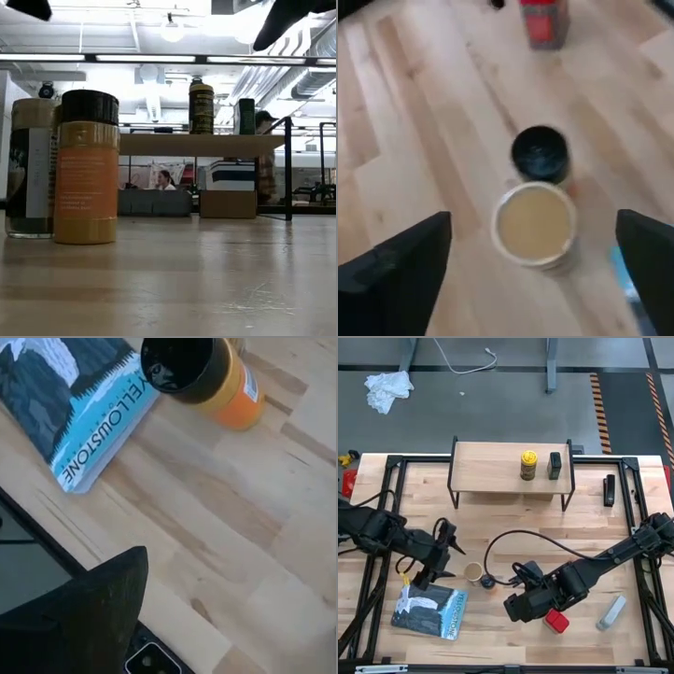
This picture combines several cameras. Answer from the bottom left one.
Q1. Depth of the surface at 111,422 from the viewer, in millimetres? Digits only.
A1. 311

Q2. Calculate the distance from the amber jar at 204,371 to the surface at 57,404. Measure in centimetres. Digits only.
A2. 24.2

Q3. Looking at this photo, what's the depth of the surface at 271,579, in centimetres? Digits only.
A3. 24.8

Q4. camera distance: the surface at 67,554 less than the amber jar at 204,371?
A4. No.

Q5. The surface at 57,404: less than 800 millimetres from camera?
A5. Yes.

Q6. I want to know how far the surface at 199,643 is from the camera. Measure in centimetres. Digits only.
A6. 28.7

